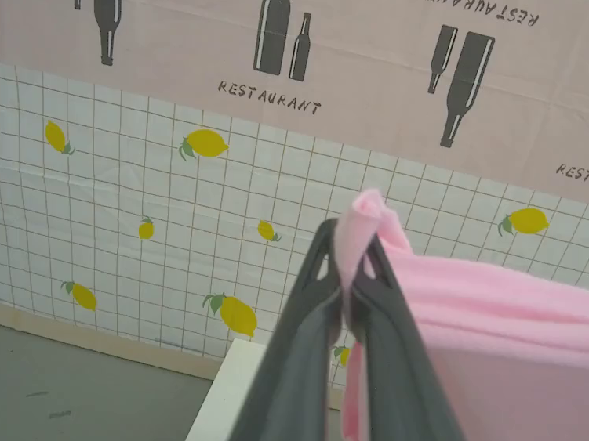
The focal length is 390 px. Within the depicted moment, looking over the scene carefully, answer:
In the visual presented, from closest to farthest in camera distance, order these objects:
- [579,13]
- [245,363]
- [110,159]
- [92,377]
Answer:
[579,13] < [110,159] < [245,363] < [92,377]

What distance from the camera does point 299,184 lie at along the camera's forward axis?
0.683 m

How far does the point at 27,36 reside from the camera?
0.651 meters

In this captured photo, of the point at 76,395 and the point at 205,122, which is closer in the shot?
the point at 205,122

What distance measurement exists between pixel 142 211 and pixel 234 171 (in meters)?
0.206

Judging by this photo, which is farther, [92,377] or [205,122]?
[92,377]

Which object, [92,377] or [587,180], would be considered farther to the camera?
[92,377]

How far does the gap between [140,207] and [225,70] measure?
0.309 meters

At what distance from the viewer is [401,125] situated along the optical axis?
616 mm

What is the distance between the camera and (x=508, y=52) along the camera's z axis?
1.798ft

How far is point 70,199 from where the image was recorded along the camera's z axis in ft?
2.521

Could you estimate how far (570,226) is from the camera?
633 mm

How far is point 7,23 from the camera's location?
0.648 metres

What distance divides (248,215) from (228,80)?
23.9 cm

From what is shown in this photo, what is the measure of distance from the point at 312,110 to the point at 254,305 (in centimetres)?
41.2

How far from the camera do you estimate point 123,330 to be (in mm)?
889

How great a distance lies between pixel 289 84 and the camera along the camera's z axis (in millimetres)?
619

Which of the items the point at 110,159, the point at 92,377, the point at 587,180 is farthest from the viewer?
the point at 92,377

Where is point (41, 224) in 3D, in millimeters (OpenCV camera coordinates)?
(-504, 6, 804)

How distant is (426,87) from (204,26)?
0.365 m

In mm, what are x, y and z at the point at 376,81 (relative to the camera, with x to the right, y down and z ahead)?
(130, -224, 596)

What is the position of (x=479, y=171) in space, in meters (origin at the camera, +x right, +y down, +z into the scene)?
(0.315, -0.084, 0.625)

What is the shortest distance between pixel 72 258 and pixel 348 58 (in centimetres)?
67.8
